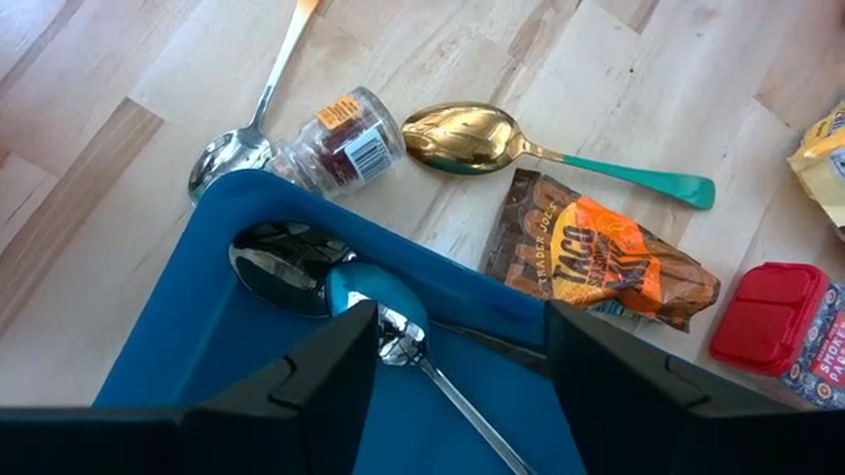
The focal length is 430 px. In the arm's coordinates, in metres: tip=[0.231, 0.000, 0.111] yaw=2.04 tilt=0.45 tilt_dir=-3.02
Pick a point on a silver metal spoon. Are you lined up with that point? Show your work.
Silver metal spoon: pixel (284, 257)
Spot straight below the gripper: (415, 297)
Error right in the picture ≈ -0.058 m
Error up in the picture ≈ 0.017 m
Picture right, in the arm's axes = (cos(yaw), sin(yaw)) = (cos(2.04), sin(2.04)) = (-0.452, 0.892)
Picture up, in the arm's axes = (-sin(yaw), cos(yaw)) = (-0.892, -0.452)
Move = error right × picture right + error up × picture up = -0.058 × (-0.452, 0.892) + 0.017 × (-0.892, -0.452) = (0.011, -0.059) m
New position = tip + move = (0.231, 0.000) + (0.011, -0.059) = (0.242, -0.059) m
Distance to move = √(0.011² + (-0.059)²) = 0.060 m
Lined up (within 0.02 m)? 0.060 ≥ 0.02, so no
